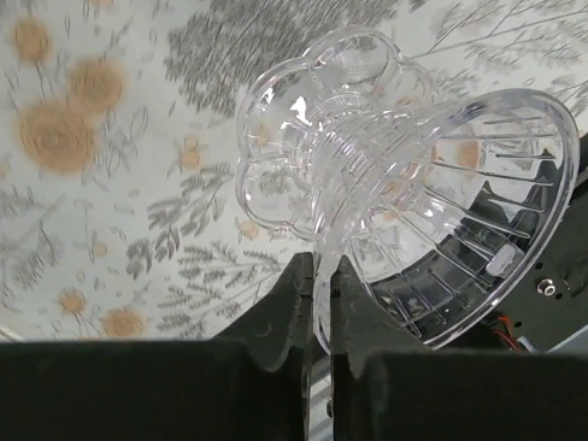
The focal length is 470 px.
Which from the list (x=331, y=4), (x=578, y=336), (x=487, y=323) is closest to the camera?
(x=331, y=4)

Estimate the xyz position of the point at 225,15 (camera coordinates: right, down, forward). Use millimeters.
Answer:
(-39, -117, 266)

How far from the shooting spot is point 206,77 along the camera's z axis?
281 millimetres

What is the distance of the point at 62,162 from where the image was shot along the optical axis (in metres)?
0.295

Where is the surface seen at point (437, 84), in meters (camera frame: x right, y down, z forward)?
(0.093, -0.088, 0.294)

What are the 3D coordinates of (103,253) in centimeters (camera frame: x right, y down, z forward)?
(-12.8, 2.2, 32.5)

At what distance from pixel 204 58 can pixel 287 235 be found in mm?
129

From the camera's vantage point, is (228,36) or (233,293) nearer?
(228,36)

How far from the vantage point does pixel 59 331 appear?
34.9cm

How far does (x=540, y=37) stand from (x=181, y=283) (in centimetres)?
29.3

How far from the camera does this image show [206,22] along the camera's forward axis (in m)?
0.267

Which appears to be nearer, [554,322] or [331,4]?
[331,4]

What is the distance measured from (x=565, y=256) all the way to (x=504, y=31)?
189 mm

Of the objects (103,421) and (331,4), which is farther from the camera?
(331,4)

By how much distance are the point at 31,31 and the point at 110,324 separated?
0.199 metres

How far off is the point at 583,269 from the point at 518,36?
0.659 ft

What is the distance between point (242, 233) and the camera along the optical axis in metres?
0.328

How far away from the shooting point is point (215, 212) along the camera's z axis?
1.047 ft

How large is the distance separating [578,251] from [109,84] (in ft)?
1.188

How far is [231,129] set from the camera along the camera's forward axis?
0.969 feet

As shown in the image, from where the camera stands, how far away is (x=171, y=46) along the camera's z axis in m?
0.271

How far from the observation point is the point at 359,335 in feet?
0.261

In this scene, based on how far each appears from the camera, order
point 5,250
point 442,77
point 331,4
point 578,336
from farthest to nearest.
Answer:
1. point 578,336
2. point 5,250
3. point 442,77
4. point 331,4
